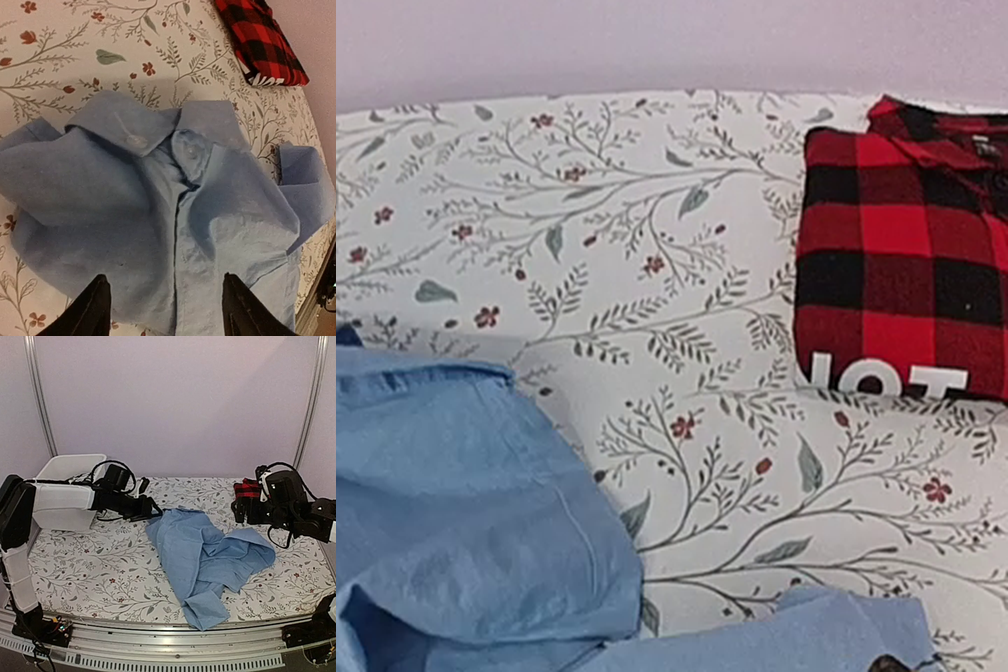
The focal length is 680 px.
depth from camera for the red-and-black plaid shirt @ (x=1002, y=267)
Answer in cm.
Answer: About 34.8 centimetres.
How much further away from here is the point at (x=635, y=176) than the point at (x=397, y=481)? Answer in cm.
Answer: About 16.7 centimetres.
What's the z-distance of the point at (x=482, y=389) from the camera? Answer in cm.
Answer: About 31.8 centimetres.
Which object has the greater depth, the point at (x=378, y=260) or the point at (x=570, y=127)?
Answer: The point at (x=570, y=127).
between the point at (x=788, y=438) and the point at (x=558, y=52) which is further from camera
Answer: The point at (x=558, y=52).
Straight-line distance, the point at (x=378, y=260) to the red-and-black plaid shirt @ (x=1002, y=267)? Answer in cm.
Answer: About 39.8 centimetres.
